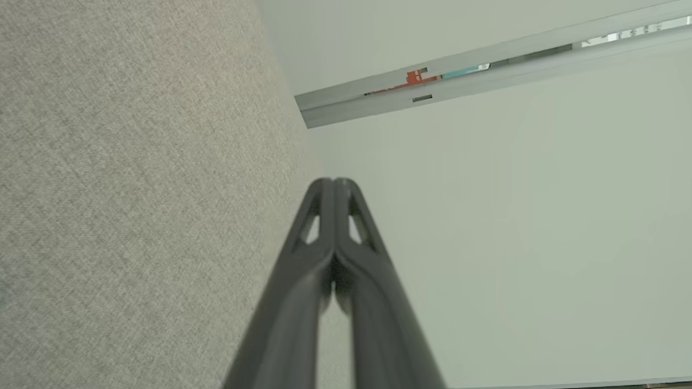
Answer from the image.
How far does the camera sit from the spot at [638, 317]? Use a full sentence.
The spot at [638, 317] sits 102.8 cm from the camera.
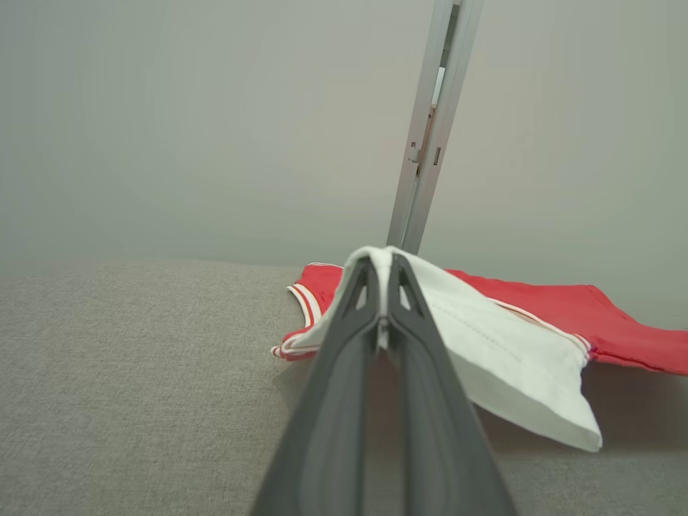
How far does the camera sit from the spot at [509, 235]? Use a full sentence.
The spot at [509, 235] sits 75.5 cm from the camera.
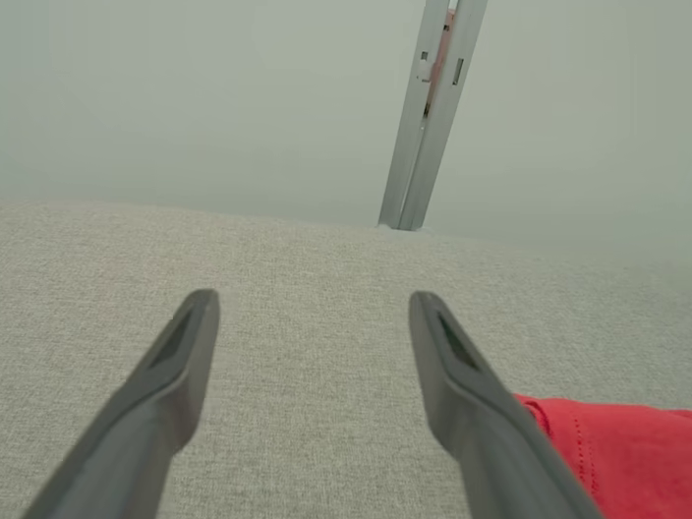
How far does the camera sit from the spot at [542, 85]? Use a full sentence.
The spot at [542, 85] sits 72.0 cm from the camera.
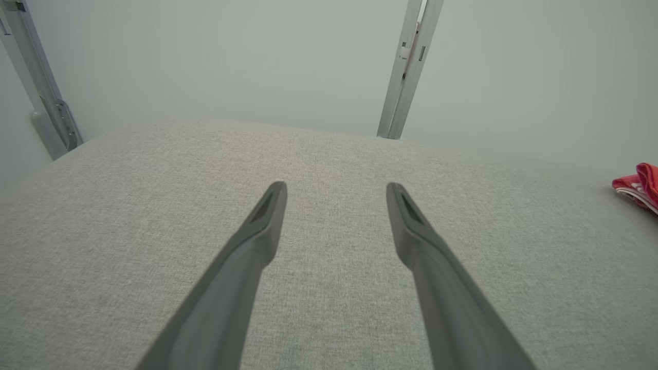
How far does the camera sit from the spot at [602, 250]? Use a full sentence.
The spot at [602, 250] sits 26.6 cm from the camera.
